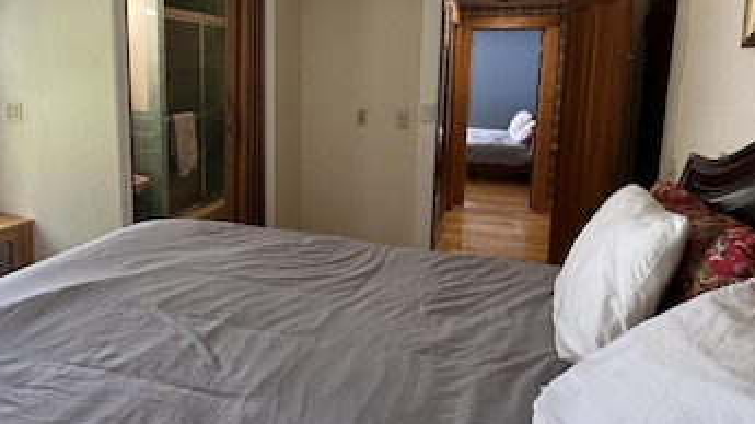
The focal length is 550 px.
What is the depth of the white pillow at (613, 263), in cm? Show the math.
Edges: (648, 191), (563, 361)
True size ≈ 40.1 cm
Apparent size = √((648 − 563)² + (361 − 191)²) = 190 px
Depth = focal length × true size / apparent size = 550 × 40.1 / 190 = 116.1 cm
